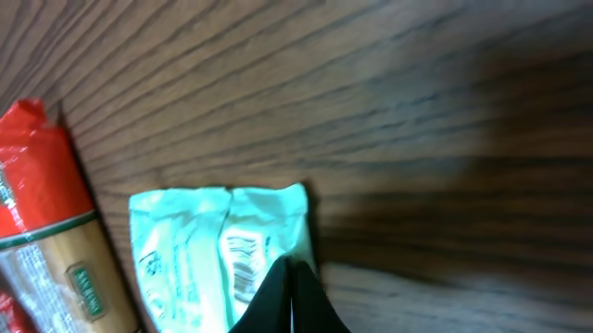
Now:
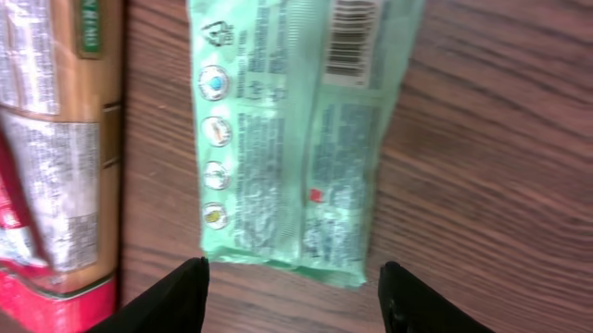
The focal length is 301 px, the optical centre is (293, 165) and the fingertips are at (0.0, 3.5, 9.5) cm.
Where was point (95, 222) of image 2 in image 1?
out of view
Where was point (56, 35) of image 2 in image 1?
[72, 315]
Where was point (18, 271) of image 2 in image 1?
out of view
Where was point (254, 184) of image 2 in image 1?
out of view
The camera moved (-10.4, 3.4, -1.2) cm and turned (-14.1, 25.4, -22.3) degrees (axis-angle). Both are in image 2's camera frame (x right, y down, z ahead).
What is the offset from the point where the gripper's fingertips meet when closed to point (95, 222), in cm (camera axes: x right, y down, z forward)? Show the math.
Match in image 1: out of view, so can't triangulate
Depth by eye ≈ 14.9 cm
Right of the camera = (x - centre x) * depth / focal length = (95 - 293) * 14.9 / 301 = -9.8 cm
Down from the camera = (y - centre y) * depth / focal length = (222 - 165) * 14.9 / 301 = 2.8 cm
Offset = (right, down, depth) - fingertips = (-9.8, 2.8, 14.9) - (0.0, 3.5, 9.5) = (-9.8, -0.7, 5.4) cm
Between the fingers? no
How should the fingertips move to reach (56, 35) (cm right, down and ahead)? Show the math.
Match in image 1: (72, 315)
Lens distortion: small
Corrected for the turn = (72, 315) rotated by (14.1, -25.4, 22.3) degrees = (-291, 119)
Shift in x = -291 - 56 = -347 px
Pixels from centre = -291 - 293 = -584 px
Depth = (focal length * move right - pixels from centre * move ahead) / shift = (301 * (-10.4) - (-584) * (-1.2)) / (-347) = (-3130.4 - 700.8) / (-347) = -3831.2 / (-347) = 11.0 cm
Right of the camera = (x - centre x) * depth / focal length = (56 - 293) * 11.0 / 301 = -8.7 cm
Down from the camera = (y - centre y) * depth / focal length = (35 - 165) * 11.0 / 301 = -4.8 cm
Offset = (right, down, depth) - fingertips = (-8.7, -4.8, 11.0) - (0.0, 3.5, 9.5) = (-8.7, -8.3, 1.5) cm
Between the fingers? no
